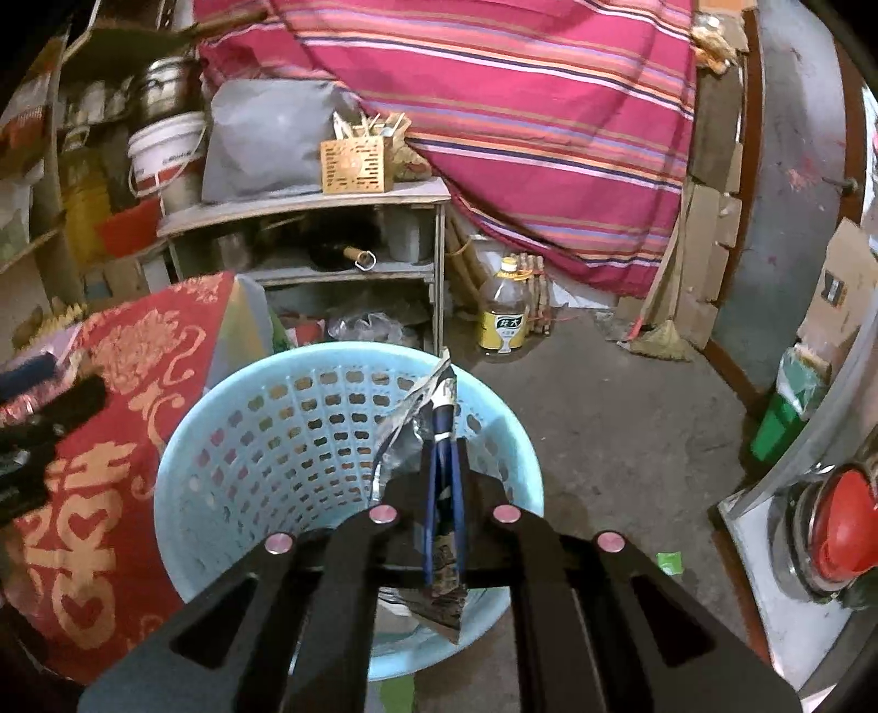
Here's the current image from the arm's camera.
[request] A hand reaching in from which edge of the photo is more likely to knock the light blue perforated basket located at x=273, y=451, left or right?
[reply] left
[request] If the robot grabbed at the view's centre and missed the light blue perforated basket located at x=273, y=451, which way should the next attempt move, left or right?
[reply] left
